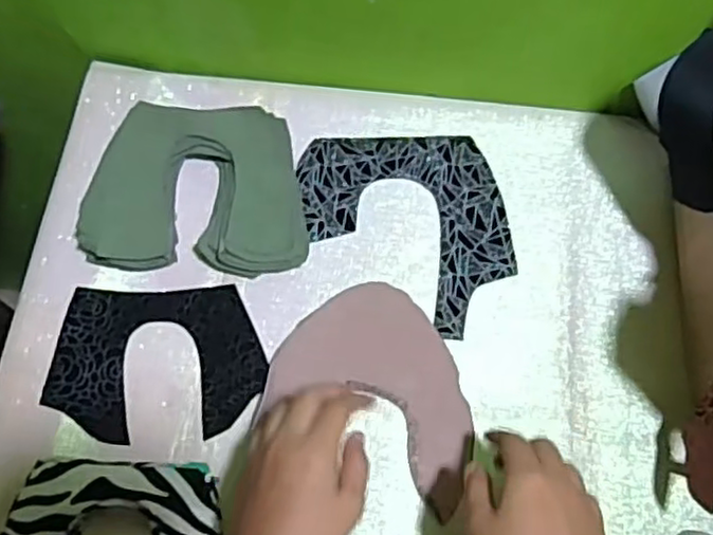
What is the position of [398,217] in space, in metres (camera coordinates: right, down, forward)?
(0.034, -0.041, 0.585)

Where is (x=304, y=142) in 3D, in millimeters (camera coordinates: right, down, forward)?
(-44, -106, 599)

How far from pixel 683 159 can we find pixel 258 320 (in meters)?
0.325

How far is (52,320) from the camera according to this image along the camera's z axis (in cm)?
53.4

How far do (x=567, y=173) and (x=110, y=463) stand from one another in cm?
42.1

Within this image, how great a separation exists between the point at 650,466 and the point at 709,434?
0.064 m

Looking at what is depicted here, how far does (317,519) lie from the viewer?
1.319 feet

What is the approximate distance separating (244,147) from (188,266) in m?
0.107

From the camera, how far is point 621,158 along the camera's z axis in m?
0.602

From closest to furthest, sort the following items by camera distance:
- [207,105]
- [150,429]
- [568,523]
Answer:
[568,523] < [150,429] < [207,105]

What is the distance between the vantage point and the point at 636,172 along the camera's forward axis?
1.950 feet

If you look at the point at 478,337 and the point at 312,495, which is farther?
the point at 478,337

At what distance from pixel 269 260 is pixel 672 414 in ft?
1.061

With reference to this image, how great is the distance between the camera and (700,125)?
1.501 ft

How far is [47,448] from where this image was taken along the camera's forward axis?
50.8cm

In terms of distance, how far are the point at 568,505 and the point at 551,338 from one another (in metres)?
0.173

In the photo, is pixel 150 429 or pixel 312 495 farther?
pixel 150 429

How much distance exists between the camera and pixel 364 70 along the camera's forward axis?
23.89 inches

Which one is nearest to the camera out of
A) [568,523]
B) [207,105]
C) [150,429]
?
[568,523]

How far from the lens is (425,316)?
553 millimetres

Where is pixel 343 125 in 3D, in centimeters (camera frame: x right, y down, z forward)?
(-1.1, -12.2, 61.0)

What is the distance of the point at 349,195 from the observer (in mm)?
591

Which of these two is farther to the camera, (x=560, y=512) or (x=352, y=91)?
(x=352, y=91)
